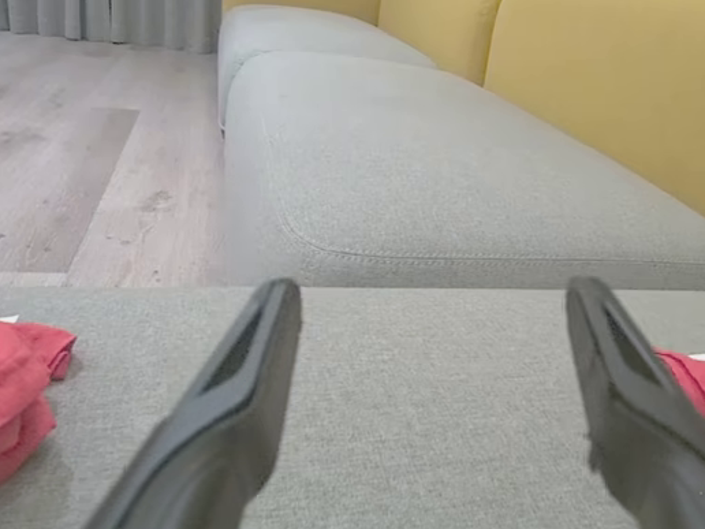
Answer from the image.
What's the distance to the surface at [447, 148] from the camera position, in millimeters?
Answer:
About 830 mm.
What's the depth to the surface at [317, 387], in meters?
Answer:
About 0.329 m.
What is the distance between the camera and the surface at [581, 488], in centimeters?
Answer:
About 27.0 cm.
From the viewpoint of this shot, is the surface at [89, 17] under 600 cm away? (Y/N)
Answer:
Y.
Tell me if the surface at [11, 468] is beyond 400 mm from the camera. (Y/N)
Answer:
N.
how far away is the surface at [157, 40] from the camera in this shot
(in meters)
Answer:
About 3.544 m.
